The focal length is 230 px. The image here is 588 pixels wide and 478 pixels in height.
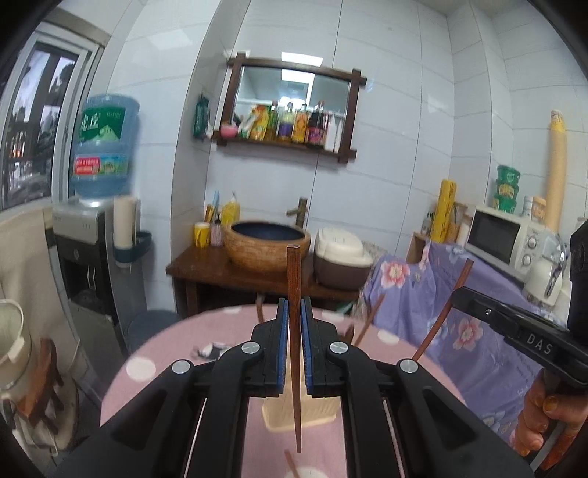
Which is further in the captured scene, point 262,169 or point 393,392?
point 262,169

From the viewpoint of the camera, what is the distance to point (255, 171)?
1.15m

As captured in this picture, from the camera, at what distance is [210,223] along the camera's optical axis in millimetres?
1124

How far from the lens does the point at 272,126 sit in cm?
101.7

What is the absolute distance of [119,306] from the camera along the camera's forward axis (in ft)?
2.22

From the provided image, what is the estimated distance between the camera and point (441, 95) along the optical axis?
3.321 ft

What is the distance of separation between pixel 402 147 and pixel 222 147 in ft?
3.39

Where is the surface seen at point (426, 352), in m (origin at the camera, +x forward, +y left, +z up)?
(0.793, -0.579, -0.466)

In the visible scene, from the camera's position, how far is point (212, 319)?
0.57m

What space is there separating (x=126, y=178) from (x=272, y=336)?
0.94 meters

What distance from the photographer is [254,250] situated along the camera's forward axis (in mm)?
835

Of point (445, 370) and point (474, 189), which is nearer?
point (445, 370)

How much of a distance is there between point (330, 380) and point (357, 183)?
124.8 cm

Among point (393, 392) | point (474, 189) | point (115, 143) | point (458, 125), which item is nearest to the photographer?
point (393, 392)

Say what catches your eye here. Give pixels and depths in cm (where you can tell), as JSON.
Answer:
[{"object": "brown wooden chopstick", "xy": [294, 279], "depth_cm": 11.5}, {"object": "cream utensil holder", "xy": [320, 416], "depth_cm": 31.2}, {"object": "pink dotted table", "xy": [154, 364], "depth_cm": 36.6}, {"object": "basin", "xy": [266, 238]}, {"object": "rice cooker", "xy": [342, 260], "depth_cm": 79.5}, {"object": "microwave", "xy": [511, 238]}]

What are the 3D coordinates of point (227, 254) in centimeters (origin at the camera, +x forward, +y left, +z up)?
(102.5, 31.6, -3.6)

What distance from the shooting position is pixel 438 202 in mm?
1069

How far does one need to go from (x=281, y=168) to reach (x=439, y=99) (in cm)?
118.5
